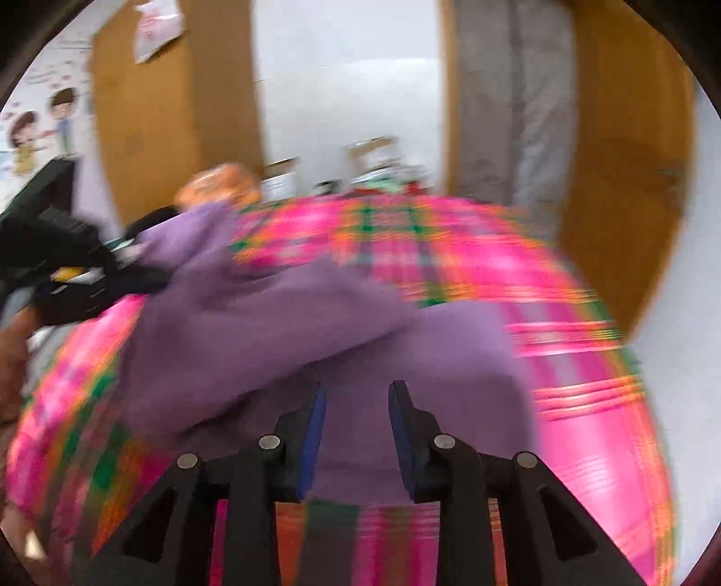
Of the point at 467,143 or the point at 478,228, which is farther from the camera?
the point at 467,143

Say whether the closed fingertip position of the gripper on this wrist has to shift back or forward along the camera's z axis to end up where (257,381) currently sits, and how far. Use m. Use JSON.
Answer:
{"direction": "forward", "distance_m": 0.023}

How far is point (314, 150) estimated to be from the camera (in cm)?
128.4

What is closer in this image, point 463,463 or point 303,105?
point 463,463

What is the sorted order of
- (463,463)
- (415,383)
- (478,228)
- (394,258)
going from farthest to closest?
1. (478,228)
2. (394,258)
3. (415,383)
4. (463,463)

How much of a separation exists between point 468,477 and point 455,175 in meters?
1.455

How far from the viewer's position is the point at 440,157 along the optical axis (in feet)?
3.840

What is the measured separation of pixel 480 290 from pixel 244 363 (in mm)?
249

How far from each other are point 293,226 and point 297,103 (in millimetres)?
1177

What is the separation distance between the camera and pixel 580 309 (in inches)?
9.81

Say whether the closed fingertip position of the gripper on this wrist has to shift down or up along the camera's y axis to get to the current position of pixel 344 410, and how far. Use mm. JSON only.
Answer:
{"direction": "down", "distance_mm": 23}

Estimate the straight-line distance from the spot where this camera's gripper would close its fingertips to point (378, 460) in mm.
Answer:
51

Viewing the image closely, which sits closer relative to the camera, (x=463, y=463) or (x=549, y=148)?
(x=463, y=463)

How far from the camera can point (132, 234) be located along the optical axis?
67.2cm

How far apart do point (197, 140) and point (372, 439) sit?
119.0cm

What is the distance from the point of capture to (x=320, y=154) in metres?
1.296

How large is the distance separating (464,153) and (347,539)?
1723 millimetres

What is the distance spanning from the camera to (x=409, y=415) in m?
0.091

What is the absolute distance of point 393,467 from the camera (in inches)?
5.57

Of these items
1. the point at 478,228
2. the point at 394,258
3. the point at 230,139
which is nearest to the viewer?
the point at 394,258

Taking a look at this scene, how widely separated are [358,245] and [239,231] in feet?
0.785

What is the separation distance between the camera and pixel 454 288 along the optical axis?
11.37 inches

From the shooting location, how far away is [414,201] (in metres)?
0.521

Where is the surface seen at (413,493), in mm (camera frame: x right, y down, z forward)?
(15, 49, 64)

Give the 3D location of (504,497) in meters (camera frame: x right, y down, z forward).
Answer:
(0.042, 0.052, 0.058)

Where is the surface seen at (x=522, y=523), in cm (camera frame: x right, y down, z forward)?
(4.1, 5.1, 4.4)

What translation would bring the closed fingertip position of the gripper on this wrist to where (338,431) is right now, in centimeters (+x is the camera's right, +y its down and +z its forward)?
(-1.3, 3.4, 2.9)
